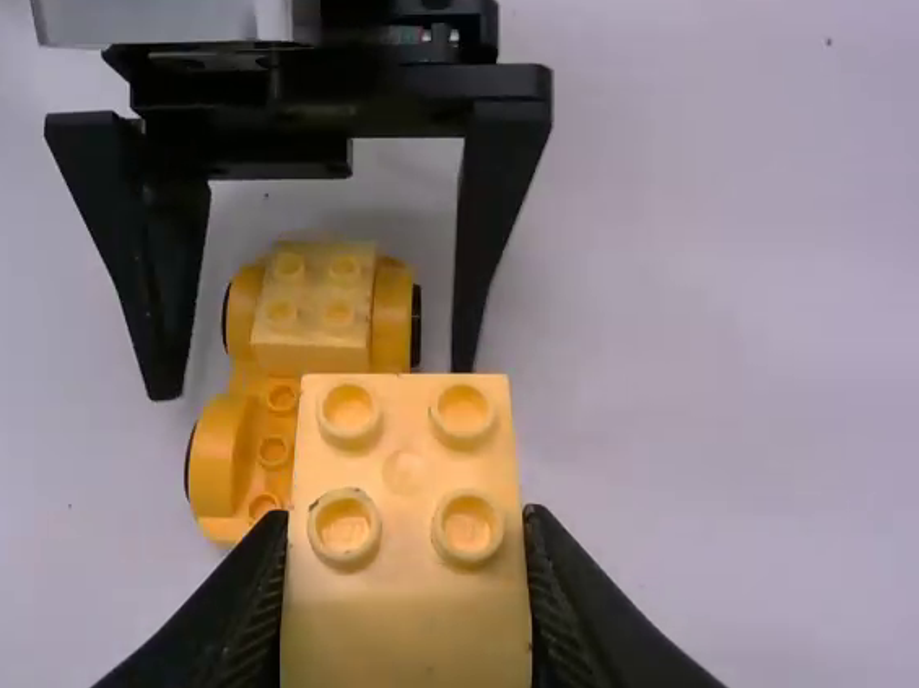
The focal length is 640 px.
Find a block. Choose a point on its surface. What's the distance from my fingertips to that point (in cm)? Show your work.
Where the fingertips would meet: pixel (405, 543), depth: about 9.5 cm
Block: pixel (407, 591), depth: about 8.1 cm
Forward = object depth - fingertip depth = 8.1 - 9.5 = -1.4 cm
Right of the fingertips: about 0.0 cm
Down from the fingertips: about 0.1 cm
Distance = sqrt(forward^2 + right^2 + down^2) = sqrt((-1.4)^2 + 0.0^2 + 0.1^2) = 1.4 cm
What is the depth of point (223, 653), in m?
0.058
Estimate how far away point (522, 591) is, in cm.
8.2
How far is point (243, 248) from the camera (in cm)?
24.2
